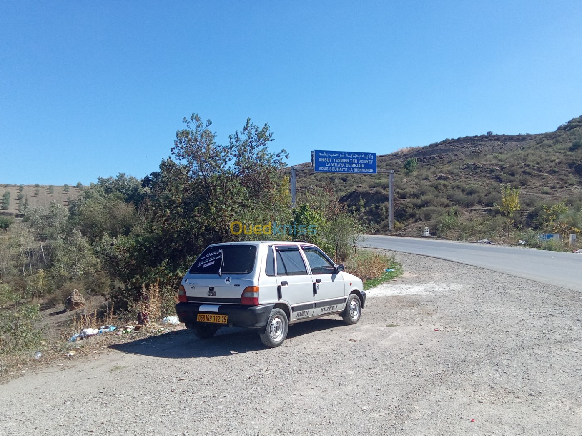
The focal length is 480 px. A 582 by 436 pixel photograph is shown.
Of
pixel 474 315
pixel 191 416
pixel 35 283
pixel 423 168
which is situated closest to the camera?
pixel 191 416

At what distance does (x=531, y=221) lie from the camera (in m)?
42.0

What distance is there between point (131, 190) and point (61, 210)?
553cm

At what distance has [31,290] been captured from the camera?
2022 cm

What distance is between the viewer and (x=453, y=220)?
137ft

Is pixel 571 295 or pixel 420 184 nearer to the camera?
pixel 571 295

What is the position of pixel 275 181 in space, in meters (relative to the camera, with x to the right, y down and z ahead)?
(-0.46, -1.11, 14.68)

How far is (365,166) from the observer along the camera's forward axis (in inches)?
1158

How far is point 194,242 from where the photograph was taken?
1313 centimetres

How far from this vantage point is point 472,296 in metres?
11.8

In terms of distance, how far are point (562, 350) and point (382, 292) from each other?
613cm

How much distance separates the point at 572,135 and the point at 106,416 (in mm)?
79039

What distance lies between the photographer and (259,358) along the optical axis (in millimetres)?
6816

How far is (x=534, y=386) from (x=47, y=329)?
1360cm

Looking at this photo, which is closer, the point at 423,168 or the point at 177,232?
the point at 177,232

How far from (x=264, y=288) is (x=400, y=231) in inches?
1664

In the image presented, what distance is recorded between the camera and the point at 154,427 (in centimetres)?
449

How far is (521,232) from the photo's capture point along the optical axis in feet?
110

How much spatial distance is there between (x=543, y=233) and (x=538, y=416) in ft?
93.6

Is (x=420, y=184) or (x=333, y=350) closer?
(x=333, y=350)

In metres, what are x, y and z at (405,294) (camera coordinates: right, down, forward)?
(2.98, 1.99, 12.52)

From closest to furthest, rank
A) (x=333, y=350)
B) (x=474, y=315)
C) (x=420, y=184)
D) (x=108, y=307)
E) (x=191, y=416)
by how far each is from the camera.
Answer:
(x=191, y=416)
(x=333, y=350)
(x=474, y=315)
(x=108, y=307)
(x=420, y=184)

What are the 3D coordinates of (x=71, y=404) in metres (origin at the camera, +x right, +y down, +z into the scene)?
(-2.36, 2.01, 5.16)
